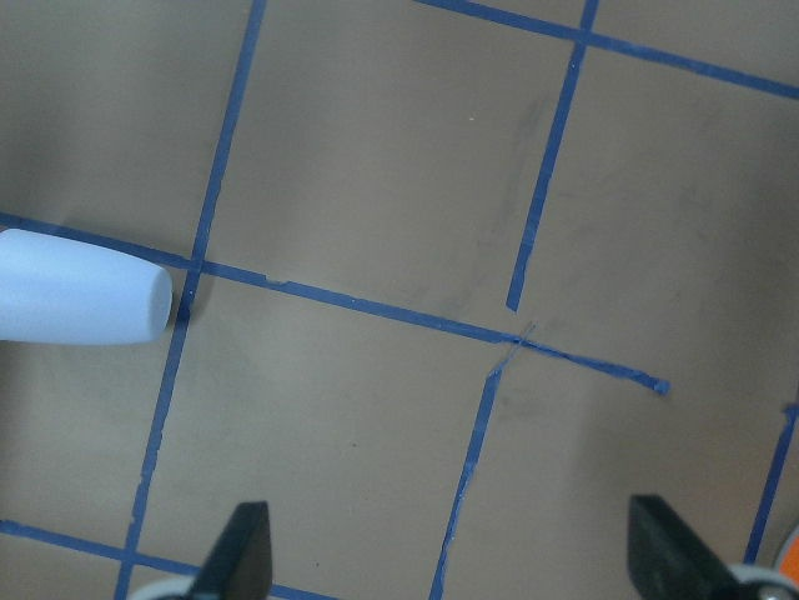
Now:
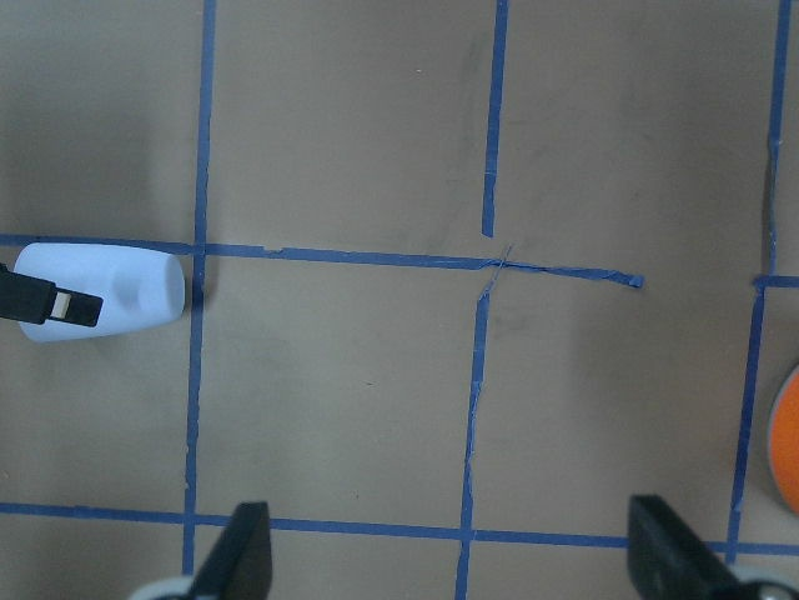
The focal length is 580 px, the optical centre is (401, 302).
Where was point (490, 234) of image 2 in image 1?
[514, 308]
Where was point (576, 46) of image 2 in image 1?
[642, 125]
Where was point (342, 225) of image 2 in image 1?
[357, 268]
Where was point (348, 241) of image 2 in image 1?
[360, 287]
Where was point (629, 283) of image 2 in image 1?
[654, 387]
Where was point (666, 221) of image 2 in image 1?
[704, 329]
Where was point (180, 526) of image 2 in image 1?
[117, 563]
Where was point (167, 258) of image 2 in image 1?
[158, 272]
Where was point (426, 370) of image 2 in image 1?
[418, 441]
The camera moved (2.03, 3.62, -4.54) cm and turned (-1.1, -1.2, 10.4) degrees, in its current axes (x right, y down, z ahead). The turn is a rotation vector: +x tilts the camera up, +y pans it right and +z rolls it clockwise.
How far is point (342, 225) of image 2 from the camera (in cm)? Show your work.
Match in image 1: (357, 268)
Lens distortion: small
With the camera's turn undone = (357, 268) rotated by (1.1, 1.2, -10.4) degrees = (363, 264)
Shift in y = 264 - 225 = 39 px
Pixels from centre = 264 - 302 = -38 px
Depth = (focal length × move down - pixels from centre × move ahead) / shift = (580 × 3.62 - (-38) × (-4.54)) / 39 = (2099.6 - 172.52) / 39 = 1927.08 / 39 = 49.4 cm
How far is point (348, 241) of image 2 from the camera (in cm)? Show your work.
Match in image 1: (360, 287)
Lens distortion: small
With the camera's turn undone = (360, 287) rotated by (1.1, 1.2, -10.4) degrees = (369, 282)
Shift in y = 282 - 241 = 41 px
Pixels from centre = 282 - 302 = -20 px
Depth = (focal length × move down - pixels from centre × move ahead) / shift = (580 × 3.62 - (-20) × (-4.54)) / 41 = (2099.6 - 90.8) / 41 = 2008.8 / 41 = 49.0 cm
